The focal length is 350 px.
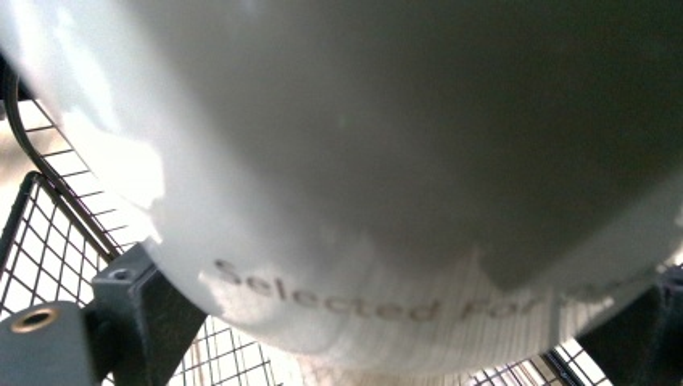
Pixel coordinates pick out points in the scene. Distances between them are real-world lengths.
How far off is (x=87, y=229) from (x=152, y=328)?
14.3cm

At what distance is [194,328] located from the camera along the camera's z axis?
8.2 centimetres

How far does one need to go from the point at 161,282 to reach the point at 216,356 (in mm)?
143

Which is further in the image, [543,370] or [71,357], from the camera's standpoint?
[543,370]

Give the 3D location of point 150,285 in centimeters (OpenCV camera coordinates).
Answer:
(-3.5, 1.7, 6.5)

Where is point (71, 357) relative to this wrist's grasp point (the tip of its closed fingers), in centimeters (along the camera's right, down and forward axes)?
(-4.9, 1.8, -6.0)

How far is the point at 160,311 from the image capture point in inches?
2.70

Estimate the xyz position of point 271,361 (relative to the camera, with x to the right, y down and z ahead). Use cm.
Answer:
(-3.7, 9.0, 18.6)

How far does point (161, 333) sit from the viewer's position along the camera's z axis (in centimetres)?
7.0

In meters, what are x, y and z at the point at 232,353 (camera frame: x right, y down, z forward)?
(-0.059, 0.087, 0.190)

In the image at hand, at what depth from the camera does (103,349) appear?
6.2 cm

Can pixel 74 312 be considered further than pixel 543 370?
No

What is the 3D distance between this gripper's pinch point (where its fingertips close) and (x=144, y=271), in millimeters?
66

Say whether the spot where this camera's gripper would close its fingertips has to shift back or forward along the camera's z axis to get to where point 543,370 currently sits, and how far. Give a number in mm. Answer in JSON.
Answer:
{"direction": "forward", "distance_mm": 69}

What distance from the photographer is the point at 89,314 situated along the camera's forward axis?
6.4 cm

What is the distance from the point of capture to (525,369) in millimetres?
182

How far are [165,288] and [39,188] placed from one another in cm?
12.5

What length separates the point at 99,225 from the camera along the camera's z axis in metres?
0.179

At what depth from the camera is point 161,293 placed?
0.069 metres

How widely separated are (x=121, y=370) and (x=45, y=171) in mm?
125

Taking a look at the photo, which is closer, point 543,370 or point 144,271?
point 144,271

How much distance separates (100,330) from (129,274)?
1.1 centimetres

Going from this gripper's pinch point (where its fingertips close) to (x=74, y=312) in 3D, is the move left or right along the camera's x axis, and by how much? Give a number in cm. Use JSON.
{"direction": "left", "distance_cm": 5.6}

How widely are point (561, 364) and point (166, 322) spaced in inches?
7.79

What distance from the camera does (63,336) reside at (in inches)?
2.21
